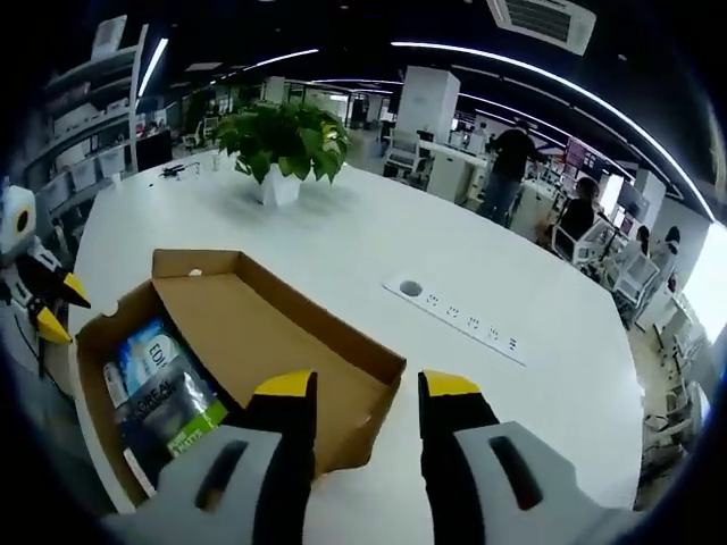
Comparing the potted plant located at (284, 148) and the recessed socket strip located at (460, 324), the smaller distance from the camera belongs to the recessed socket strip.
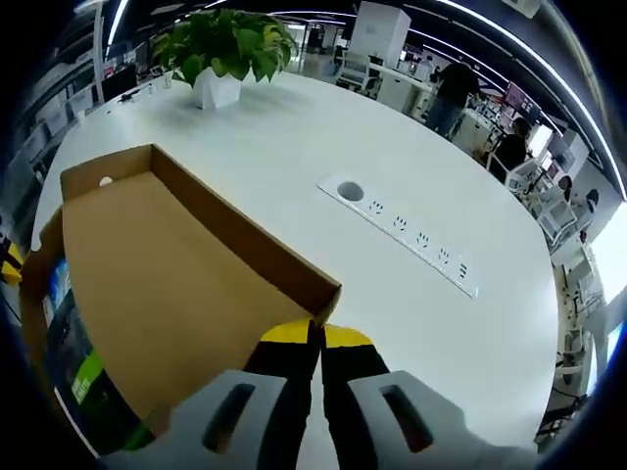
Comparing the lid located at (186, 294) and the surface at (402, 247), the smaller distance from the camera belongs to the lid located at (186, 294).
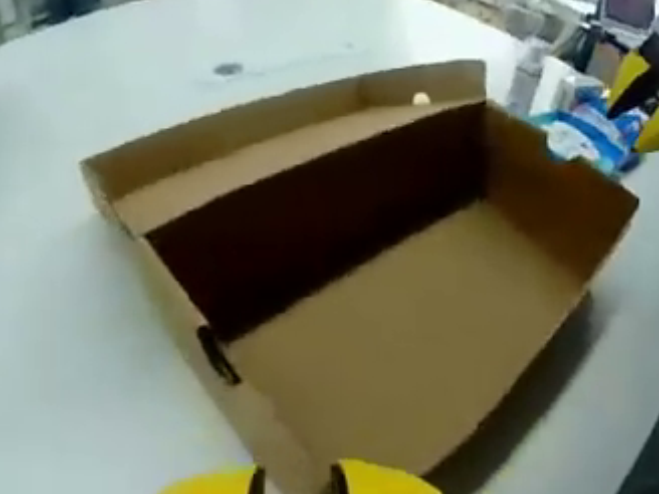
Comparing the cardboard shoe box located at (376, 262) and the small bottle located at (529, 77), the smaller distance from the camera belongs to the cardboard shoe box.
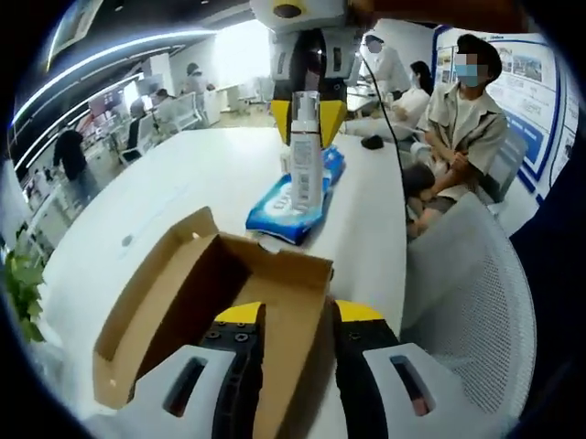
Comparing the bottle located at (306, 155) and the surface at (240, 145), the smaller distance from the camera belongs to the bottle located at (306, 155).
